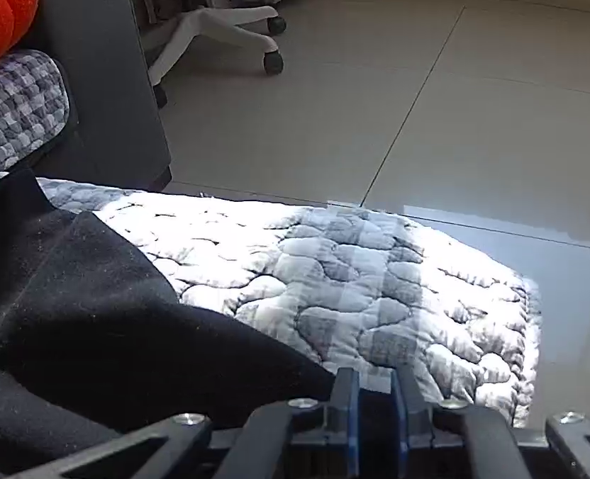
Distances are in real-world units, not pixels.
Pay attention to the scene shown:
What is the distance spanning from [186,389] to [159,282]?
5.4cm

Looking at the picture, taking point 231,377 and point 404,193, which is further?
point 404,193

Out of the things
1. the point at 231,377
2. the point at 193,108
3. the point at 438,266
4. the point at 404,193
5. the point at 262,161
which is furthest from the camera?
the point at 193,108

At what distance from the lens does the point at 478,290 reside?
0.212 metres

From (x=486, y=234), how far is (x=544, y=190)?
176 millimetres

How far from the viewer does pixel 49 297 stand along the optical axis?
8.07 inches

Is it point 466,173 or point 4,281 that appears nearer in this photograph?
point 4,281

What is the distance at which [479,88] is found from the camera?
1195mm

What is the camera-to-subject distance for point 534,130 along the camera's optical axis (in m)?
1.030

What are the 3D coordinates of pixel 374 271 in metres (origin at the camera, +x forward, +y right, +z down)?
(0.213, 0.032, 0.013)

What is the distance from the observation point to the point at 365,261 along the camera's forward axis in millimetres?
220

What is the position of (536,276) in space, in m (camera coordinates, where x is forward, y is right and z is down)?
(0.734, 0.362, 0.056)

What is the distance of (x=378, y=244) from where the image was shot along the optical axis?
0.234m

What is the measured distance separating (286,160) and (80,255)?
846 mm

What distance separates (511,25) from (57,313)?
5.513ft

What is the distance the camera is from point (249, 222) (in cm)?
25.3

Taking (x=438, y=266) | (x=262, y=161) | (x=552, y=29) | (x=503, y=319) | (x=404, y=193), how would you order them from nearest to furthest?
(x=503, y=319) → (x=438, y=266) → (x=404, y=193) → (x=262, y=161) → (x=552, y=29)

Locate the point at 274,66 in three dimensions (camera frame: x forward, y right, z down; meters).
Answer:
(1.348, -0.061, -0.456)

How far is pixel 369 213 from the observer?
0.271 metres

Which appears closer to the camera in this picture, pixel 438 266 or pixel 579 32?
pixel 438 266

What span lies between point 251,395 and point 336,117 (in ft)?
3.444

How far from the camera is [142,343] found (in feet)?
0.575

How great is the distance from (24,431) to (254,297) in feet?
0.339
